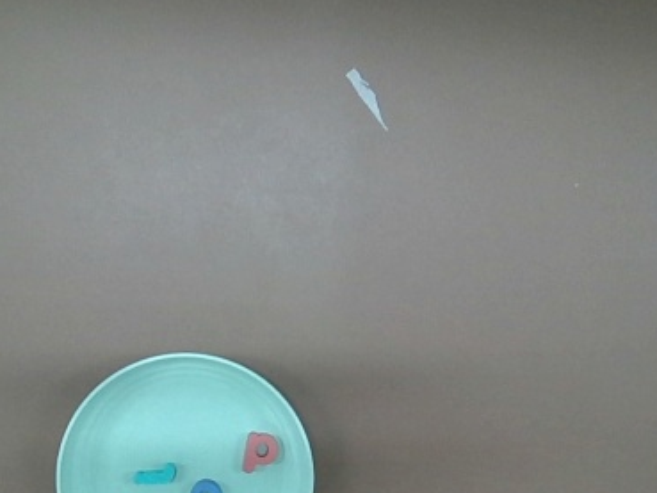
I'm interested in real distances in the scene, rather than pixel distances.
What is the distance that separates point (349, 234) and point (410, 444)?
0.18 metres

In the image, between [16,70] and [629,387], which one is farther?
[629,387]

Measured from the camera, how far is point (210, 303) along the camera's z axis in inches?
21.30

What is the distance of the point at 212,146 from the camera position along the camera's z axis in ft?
1.78

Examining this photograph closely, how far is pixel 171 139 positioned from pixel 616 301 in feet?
1.25

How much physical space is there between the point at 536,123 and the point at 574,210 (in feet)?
0.25

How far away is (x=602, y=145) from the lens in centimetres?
58.6

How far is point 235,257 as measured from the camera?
545 millimetres

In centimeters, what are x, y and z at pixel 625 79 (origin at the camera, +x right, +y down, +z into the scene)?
(23.6, -13.2, 59.0)

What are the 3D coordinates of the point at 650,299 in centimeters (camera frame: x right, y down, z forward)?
(26.2, 4.5, 58.9)

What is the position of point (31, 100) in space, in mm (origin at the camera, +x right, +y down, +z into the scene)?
(-231, -114, 525)

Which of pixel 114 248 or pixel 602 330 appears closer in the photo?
pixel 114 248

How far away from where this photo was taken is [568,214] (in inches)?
22.88

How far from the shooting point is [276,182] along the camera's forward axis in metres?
0.55

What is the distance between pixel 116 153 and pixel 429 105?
0.25 meters

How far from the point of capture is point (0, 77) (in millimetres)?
523

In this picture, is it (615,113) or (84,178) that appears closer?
(84,178)

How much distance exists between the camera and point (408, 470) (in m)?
0.56

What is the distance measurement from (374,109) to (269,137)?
86 millimetres

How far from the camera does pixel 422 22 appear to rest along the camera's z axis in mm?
569

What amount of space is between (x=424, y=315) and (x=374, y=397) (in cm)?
7.7
